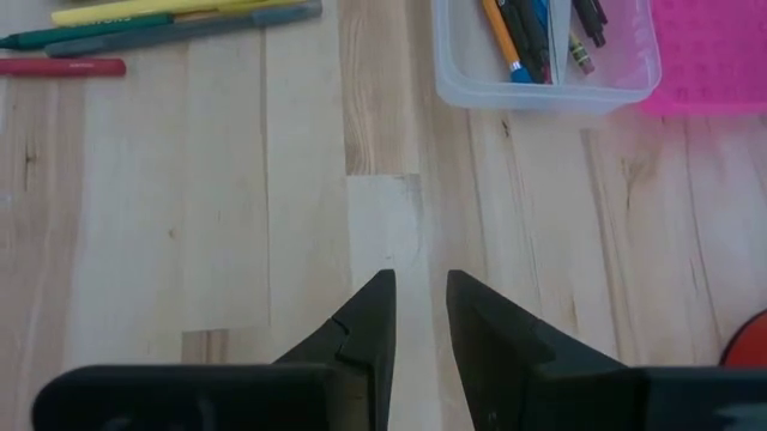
**To grab the green pen at 30,41, should the gripper head right or left in the camera's view?**
Left

**To start with the leftmost of the two items in the image, which should the arm pick up, the green pen at 30,41 or the grey pen at 176,31?**
The green pen

**If this photo were mirrored horizontally, would the red pen at 43,67 appear to the right or left of the grey pen at 176,31?**
Right

**If the wrist turned the camera away from the red pen at 43,67, would it be turning left or right?**
Right

